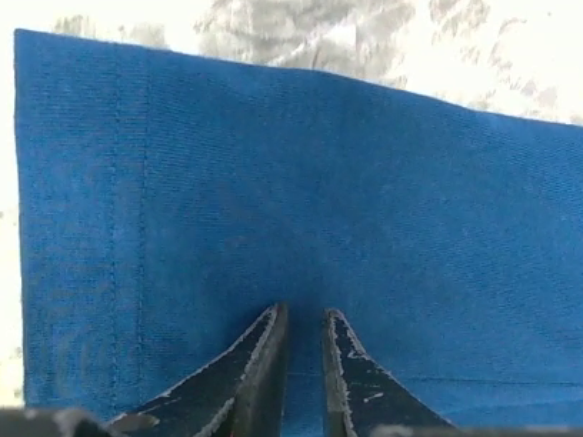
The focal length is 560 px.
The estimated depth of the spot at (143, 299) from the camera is 136 millimetres.
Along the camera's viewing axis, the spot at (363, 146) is 145 millimetres out.
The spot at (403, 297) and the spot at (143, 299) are 71 millimetres apart.
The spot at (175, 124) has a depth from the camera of 131 millimetres.
